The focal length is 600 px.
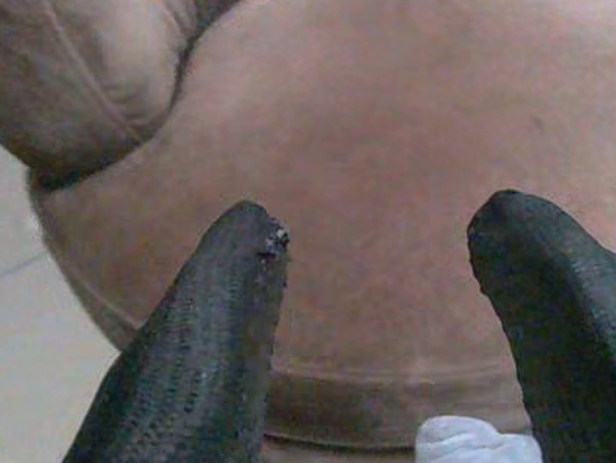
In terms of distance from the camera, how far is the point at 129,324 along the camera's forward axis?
44.6cm

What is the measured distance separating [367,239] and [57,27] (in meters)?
0.255

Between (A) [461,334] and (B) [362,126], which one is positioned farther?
(B) [362,126]

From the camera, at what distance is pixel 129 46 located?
0.460m

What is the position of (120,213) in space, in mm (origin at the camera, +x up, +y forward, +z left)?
(14, 470, 144)

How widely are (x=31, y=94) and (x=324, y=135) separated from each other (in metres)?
0.210

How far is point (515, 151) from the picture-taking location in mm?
431

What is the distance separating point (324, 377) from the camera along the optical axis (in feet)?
1.328

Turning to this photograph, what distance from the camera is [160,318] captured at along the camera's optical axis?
0.071 m

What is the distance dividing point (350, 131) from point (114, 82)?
18.2 centimetres

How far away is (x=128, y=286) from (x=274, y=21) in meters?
0.315

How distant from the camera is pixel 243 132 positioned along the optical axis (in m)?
0.487

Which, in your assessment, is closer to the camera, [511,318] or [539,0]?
[511,318]

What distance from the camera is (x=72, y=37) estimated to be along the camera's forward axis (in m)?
0.414

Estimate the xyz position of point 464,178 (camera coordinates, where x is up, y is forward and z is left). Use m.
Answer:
(0.038, 0.423, -0.113)

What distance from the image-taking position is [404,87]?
0.484 metres

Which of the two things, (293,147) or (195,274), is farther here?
(293,147)

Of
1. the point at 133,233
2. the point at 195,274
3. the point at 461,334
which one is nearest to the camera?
the point at 195,274

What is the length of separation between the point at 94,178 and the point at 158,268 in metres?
0.117

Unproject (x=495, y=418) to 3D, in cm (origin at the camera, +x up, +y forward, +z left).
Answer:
(-14.0, 45.1, -14.1)

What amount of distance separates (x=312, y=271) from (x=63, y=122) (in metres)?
0.214

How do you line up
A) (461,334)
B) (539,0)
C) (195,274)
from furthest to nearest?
(539,0) → (461,334) → (195,274)

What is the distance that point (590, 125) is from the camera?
0.443 meters
